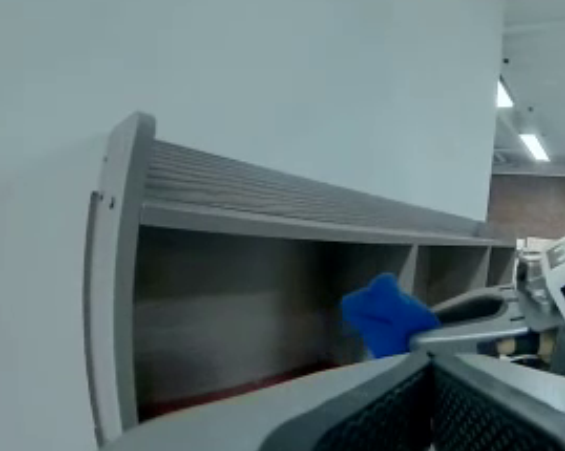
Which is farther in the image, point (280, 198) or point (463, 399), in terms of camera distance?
point (280, 198)

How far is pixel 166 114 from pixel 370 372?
0.316 meters

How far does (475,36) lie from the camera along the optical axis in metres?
0.711

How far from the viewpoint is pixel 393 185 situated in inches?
21.93

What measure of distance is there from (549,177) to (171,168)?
16.954ft

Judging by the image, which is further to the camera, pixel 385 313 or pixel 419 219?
pixel 419 219

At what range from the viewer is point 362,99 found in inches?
18.97

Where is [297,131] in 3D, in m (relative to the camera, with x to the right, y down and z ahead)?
(0.015, -0.124, 0.422)

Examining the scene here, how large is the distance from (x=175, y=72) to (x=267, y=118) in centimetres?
11.9

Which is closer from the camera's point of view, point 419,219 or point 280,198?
point 280,198

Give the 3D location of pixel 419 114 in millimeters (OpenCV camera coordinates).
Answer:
(264, -231, 581)

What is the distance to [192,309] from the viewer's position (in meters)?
0.374

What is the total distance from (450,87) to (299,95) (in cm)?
46.8

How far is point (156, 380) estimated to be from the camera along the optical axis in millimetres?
352

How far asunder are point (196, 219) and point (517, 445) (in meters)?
0.207

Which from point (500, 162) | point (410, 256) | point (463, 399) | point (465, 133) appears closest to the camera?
point (463, 399)

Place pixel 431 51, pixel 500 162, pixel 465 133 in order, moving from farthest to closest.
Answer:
pixel 500 162
pixel 465 133
pixel 431 51

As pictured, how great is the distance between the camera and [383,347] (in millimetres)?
268

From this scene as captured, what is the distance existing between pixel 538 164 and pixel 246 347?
4.985 metres

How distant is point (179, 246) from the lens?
0.359 meters

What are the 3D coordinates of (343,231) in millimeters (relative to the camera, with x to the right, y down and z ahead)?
(56, 6, 300)

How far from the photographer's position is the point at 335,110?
17.87 inches

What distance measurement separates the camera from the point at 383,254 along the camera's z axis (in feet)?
1.355
